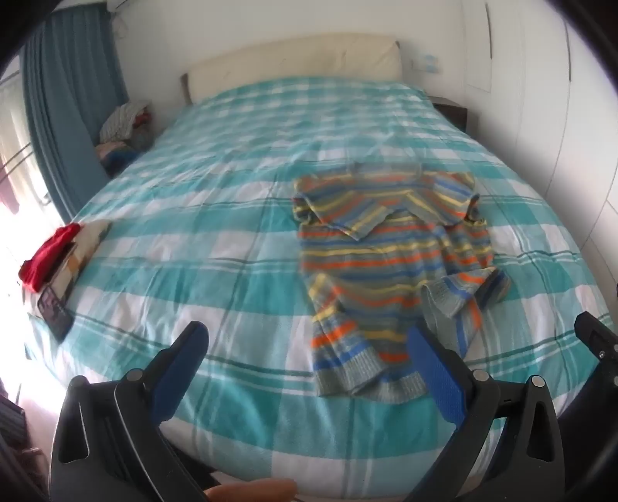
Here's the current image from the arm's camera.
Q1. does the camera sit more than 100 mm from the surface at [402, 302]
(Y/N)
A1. Y.

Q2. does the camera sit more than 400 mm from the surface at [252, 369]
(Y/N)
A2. N.

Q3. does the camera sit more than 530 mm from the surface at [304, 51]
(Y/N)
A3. Y.

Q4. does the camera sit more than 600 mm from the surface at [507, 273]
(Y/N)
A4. N.

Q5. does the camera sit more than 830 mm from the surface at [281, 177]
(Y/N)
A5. N.

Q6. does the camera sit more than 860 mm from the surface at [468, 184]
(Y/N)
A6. N.

